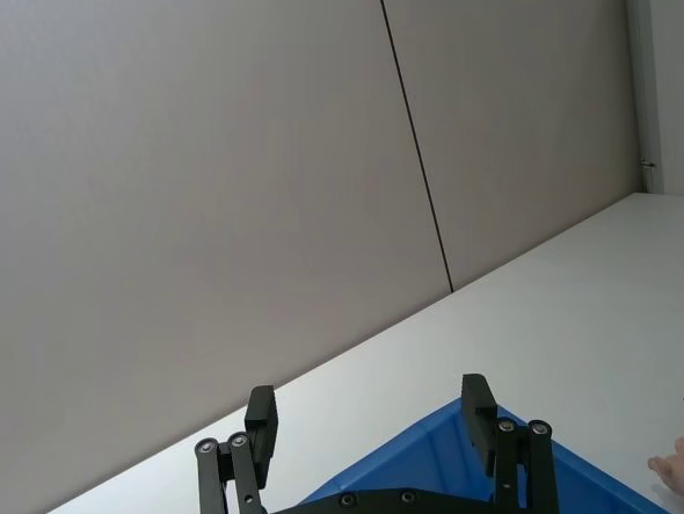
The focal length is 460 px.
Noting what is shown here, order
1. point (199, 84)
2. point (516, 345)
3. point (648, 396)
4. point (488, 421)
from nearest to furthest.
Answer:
point (488, 421) → point (648, 396) → point (199, 84) → point (516, 345)

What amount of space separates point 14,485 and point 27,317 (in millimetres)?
169

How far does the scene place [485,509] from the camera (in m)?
0.124

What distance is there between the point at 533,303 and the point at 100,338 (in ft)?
1.636

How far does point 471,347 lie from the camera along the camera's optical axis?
1.715 ft

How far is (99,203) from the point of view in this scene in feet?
1.475

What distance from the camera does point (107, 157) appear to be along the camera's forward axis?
44.5cm

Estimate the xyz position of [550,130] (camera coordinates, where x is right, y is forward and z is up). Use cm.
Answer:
(31.6, 68.4, 19.2)

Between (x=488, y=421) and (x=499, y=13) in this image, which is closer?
(x=488, y=421)

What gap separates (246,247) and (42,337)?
21.8cm

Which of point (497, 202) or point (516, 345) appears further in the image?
point (497, 202)

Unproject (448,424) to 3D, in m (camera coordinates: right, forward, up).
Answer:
(0.077, 0.334, -0.121)

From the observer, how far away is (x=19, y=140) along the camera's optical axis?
1.350 feet

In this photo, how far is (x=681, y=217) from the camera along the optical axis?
659mm

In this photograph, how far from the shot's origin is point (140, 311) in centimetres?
48.5

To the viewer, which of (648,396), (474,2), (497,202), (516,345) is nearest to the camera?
(648,396)

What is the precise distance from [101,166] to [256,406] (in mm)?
374

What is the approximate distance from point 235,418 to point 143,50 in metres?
0.398

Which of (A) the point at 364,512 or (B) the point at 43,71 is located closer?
(A) the point at 364,512

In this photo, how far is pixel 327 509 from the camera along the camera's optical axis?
12.5 centimetres

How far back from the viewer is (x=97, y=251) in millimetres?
457

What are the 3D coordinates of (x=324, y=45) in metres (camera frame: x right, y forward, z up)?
(-0.021, 0.517, 0.243)

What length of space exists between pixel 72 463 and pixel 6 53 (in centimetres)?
40.2
